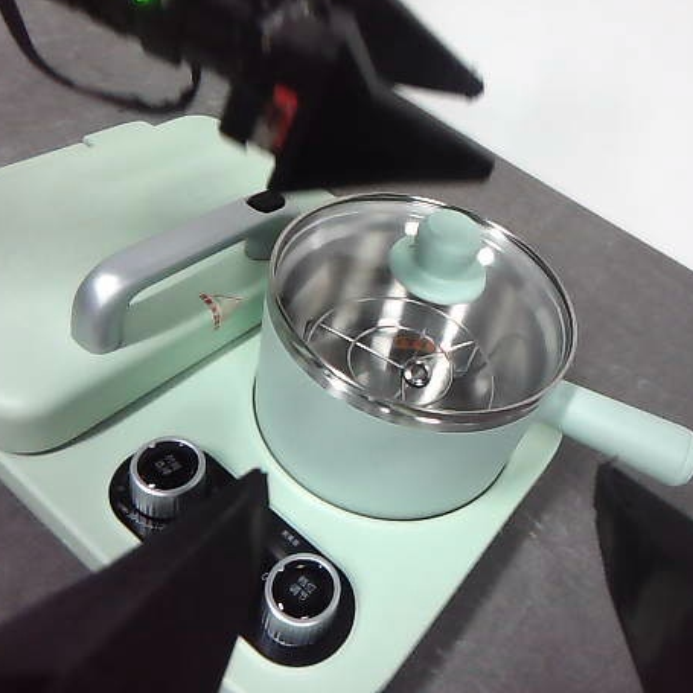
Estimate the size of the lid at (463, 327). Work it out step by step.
True span ≈ 15.2 cm
Opposite edges: (271, 263), (569, 363)
Span in the image = sqrt((569 - 271)^2 + (363 - 263)^2) = 314 px
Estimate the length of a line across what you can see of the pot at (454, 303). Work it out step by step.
True span ≈ 14.7 cm
Opposite edges: (448, 205), (485, 488)
Span in the image = sqrt((485 - 448)^2 + (488 - 205)^2) = 285 px
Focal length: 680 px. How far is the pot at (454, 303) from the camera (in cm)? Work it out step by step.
Depth = focal length * true span / span in the image = 680 * 14.7 / 285 = 35.1 cm
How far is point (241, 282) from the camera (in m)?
0.391
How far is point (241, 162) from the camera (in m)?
0.473
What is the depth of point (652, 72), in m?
0.641
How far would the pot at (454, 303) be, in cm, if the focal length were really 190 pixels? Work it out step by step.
Depth = focal length * true span / span in the image = 190 * 14.7 / 285 = 9.8 cm
